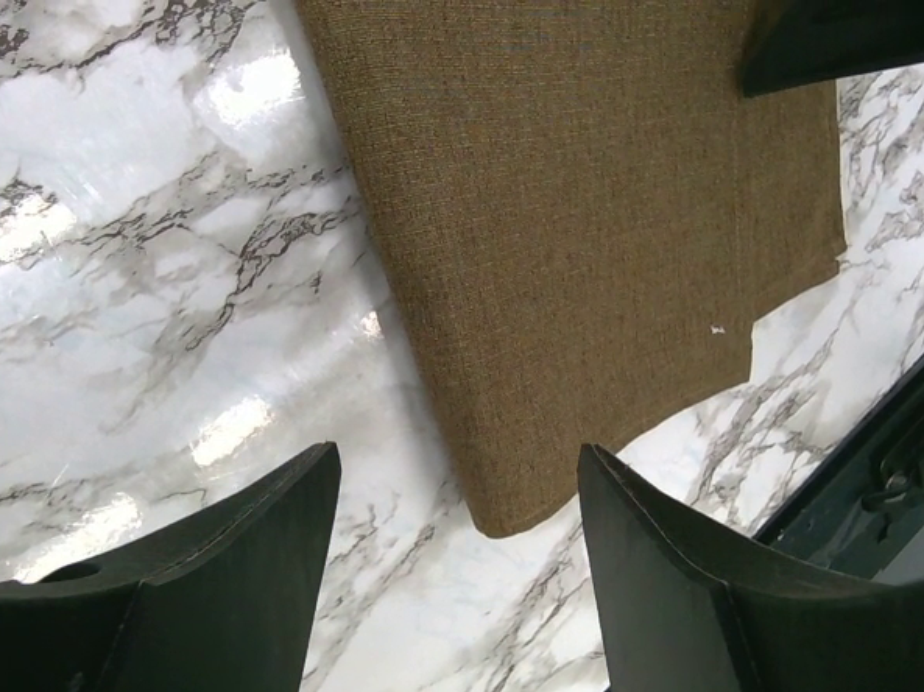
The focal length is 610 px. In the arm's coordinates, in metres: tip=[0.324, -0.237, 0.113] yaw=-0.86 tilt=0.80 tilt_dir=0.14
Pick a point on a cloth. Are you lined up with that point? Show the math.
Cloth: pixel (591, 217)
Where the gripper would land if lowered straight down: (343, 382)
Offset right in the image ≈ 0.112 m
Offset up in the image ≈ 0.062 m
Image right, in the arm's axes = (cos(yaw), sin(yaw)) = (cos(-0.86), sin(-0.86)) = (0.652, -0.758)
Image up, in the arm's axes = (-sin(yaw), cos(yaw)) = (0.758, 0.652)
Move = offset right × image right + offset up × image up = 0.112 × (0.652, -0.758) + 0.062 × (0.758, 0.652) = (0.120, -0.044) m
Goal = tip + move = (0.324, -0.237) + (0.120, -0.044) = (0.444, -0.281) m
Distance to move = √(0.120² + (-0.044)²) = 0.128 m
Lined up (within 0.02 m)? 0.128 ≥ 0.02, so no
